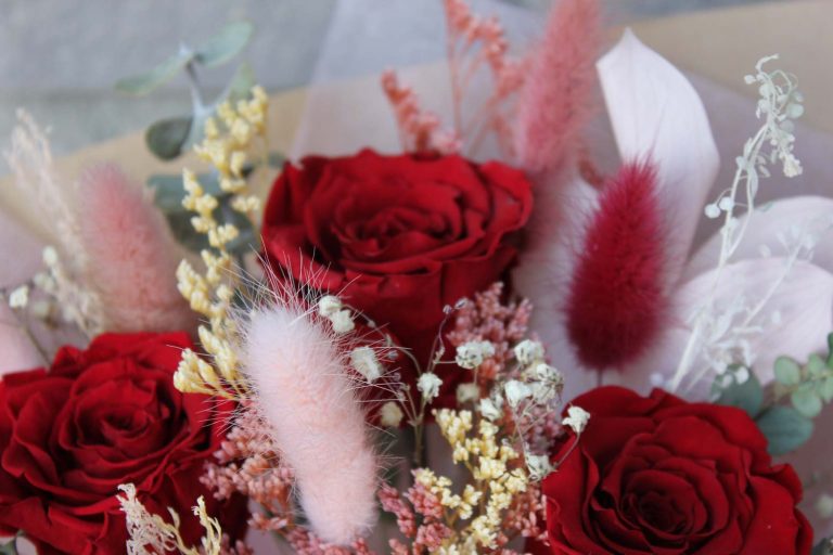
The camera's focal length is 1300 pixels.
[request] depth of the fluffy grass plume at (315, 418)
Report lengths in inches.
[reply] 9.3
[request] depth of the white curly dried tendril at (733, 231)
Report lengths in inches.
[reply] 10.6
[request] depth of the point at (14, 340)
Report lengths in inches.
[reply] 11.9
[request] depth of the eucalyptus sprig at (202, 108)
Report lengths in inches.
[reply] 13.8
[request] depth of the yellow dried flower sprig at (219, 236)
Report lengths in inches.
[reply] 11.2
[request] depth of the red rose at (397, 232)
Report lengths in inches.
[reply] 11.6
